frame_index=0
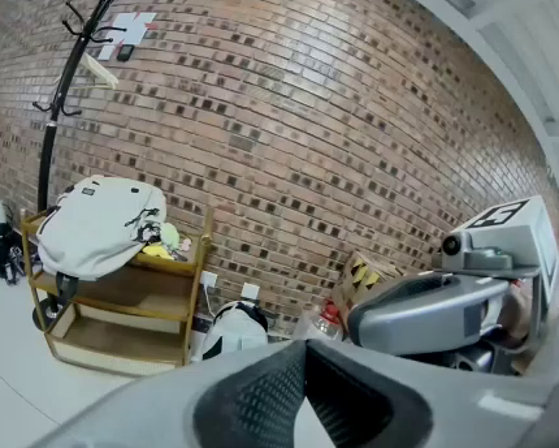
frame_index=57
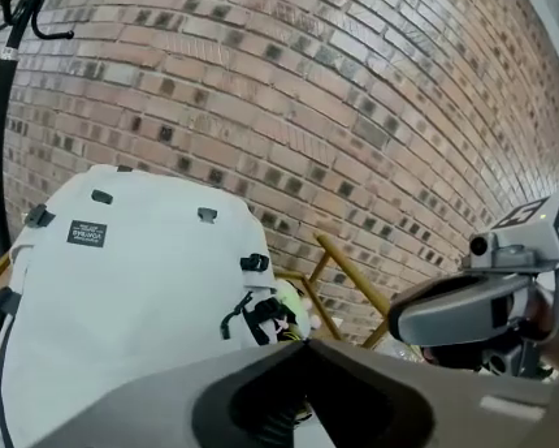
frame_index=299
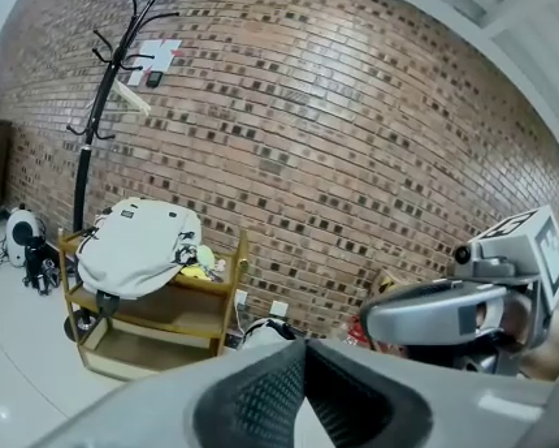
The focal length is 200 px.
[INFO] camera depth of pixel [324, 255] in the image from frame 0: 1.04 m
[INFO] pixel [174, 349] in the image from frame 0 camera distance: 0.80 m
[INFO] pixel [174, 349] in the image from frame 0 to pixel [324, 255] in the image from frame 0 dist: 0.91 m
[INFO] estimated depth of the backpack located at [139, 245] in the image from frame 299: 0.59 m
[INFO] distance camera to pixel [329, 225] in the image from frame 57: 0.62 m
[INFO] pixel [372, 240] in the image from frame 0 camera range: 1.03 m
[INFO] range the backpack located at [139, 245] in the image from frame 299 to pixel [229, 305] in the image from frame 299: 0.37 m
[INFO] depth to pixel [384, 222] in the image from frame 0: 1.01 m
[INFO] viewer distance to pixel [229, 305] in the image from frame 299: 0.67 m
